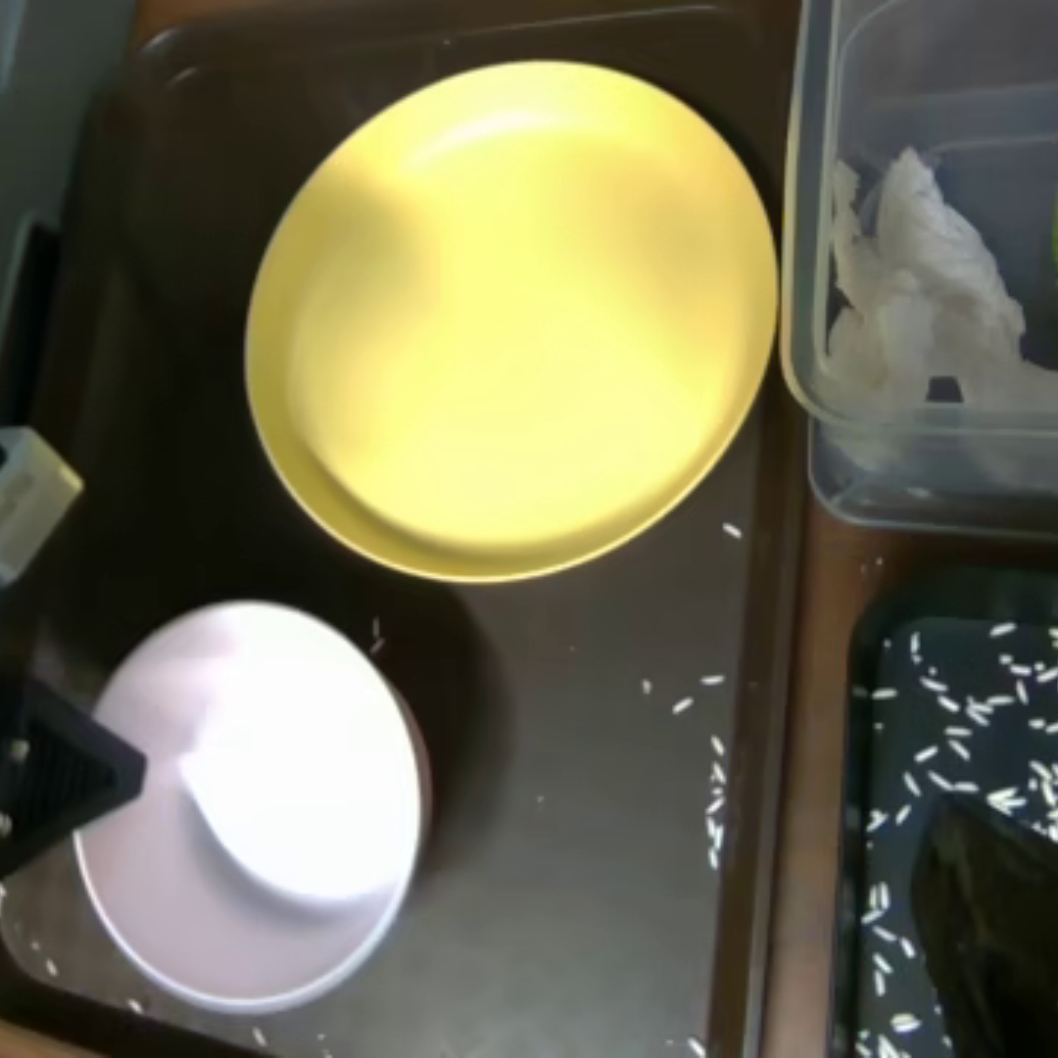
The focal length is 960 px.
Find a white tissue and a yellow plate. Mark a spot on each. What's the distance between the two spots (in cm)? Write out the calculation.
White tissue: pixel (927, 324), depth ≈ 27.4 cm
Yellow plate: pixel (509, 327), depth ≈ 33.9 cm
Offset across the image ≈ 11.6 cm
Depth offset = 33.9 − 27.4 = 6.5 cm
Total distance = √(offset across the image² + depth offset²) = √(11.6² + 6.5²) = 13.3 cm
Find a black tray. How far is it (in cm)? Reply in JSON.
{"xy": [947, 606], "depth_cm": 27.5}
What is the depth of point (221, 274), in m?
0.386
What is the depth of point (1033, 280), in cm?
28.1
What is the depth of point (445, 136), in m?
0.355
